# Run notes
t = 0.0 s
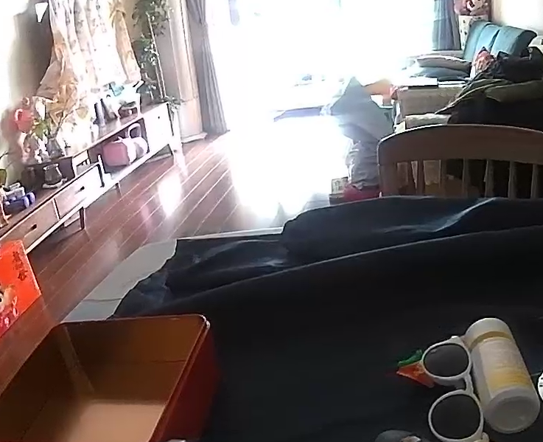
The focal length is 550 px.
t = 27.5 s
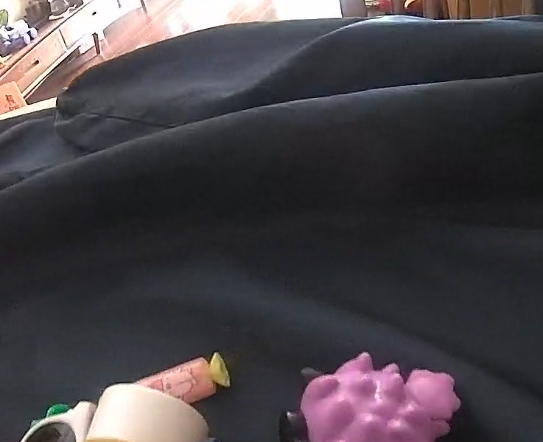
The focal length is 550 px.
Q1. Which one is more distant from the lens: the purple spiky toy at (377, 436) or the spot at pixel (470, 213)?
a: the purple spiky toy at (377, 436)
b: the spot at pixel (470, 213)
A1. b

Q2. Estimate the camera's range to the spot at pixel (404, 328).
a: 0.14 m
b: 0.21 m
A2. b

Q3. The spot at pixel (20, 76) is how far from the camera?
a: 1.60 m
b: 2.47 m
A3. b

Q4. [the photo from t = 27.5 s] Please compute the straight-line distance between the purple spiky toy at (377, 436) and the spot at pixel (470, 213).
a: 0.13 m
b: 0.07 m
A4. a

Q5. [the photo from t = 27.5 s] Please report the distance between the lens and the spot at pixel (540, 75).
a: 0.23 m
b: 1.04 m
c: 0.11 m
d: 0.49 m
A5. a

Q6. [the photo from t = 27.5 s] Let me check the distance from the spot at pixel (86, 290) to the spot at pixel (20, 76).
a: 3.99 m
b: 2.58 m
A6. b

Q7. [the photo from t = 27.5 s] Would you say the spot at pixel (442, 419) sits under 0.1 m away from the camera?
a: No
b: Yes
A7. a

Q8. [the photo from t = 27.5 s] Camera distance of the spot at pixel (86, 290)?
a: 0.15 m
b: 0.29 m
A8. b

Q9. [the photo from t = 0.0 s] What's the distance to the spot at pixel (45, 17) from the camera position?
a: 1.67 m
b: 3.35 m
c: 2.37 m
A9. b

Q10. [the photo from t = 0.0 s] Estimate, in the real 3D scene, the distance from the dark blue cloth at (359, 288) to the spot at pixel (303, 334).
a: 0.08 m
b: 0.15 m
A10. a

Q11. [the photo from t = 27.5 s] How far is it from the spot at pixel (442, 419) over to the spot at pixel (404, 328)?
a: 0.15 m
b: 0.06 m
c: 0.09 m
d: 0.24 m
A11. b

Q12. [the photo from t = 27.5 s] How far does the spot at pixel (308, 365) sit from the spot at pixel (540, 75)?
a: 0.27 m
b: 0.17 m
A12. b

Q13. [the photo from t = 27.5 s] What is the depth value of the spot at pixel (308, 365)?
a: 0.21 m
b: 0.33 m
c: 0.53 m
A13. a

